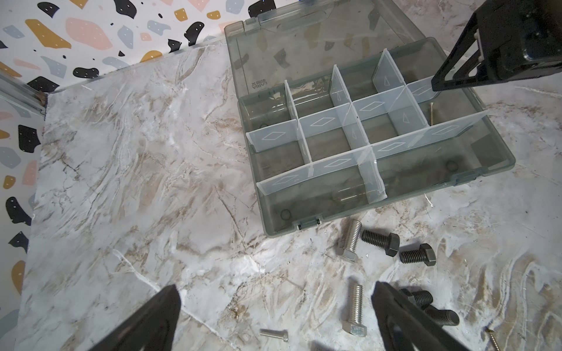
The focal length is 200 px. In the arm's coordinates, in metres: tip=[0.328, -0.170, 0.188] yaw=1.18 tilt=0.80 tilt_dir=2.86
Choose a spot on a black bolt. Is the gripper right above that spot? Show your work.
Black bolt: pixel (389, 243)
Going straight down, the gripper lands at: (291, 272)
Error right in the picture ≈ 0.121 m
Error up in the picture ≈ 0.032 m
Picture right, in the arm's axes = (cos(yaw), sin(yaw)) = (cos(1.18), sin(1.18)) = (0.381, 0.925)
Picture up, in the arm's axes = (-sin(yaw), cos(yaw)) = (-0.925, 0.381)
Move = error right × picture right + error up × picture up = 0.121 × (0.381, 0.925) + 0.032 × (-0.925, 0.381) = (0.017, 0.124) m
Target = tip + move = (0.328, -0.170) + (0.017, 0.124) = (0.345, -0.046) m
Distance to move = √(0.017² + 0.124²) = 0.125 m
Lined up (within 0.02 m)? 0.125 ≥ 0.02, so no
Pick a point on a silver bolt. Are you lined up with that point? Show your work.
Silver bolt: pixel (276, 334)
Going straight down, the gripper lands at: (291, 272)
Error right in the picture ≈ -0.022 m
Error up in the picture ≈ -0.065 m
Picture right, in the arm's axes = (cos(yaw), sin(yaw)) = (cos(1.18), sin(1.18)) = (0.381, 0.925)
Picture up, in the arm's axes = (-sin(yaw), cos(yaw)) = (-0.925, 0.381)
Move = error right × picture right + error up × picture up = -0.022 × (0.381, 0.925) + (-0.065) × (-0.925, 0.381) = (0.052, -0.045) m
Target = tip + move = (0.328, -0.170) + (0.052, -0.045) = (0.380, -0.215) m
Distance to move = √(0.052² + (-0.045)²) = 0.069 m
Lined up (within 0.02 m)? 0.069 ≥ 0.02, so no
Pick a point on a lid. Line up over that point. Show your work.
Lid: pixel (289, 44)
Going straight down, the gripper lands at: (291, 272)
Error right in the picture ≈ 0.009 m
Error up in the picture ≈ 0.375 m
Picture right, in the arm's axes = (cos(yaw), sin(yaw)) = (cos(1.18), sin(1.18)) = (0.381, 0.925)
Picture up, in the arm's axes = (-sin(yaw), cos(yaw)) = (-0.925, 0.381)
Move = error right × picture right + error up × picture up = 0.009 × (0.381, 0.925) + 0.375 × (-0.925, 0.381) = (-0.343, 0.151) m
Target = tip + move = (0.328, -0.170) + (-0.343, 0.151) = (-0.015, -0.019) m
Distance to move = √((-0.343)² + 0.151²) = 0.375 m
Already lined up (within 0.02 m)? 0.375 ≥ 0.02, so no
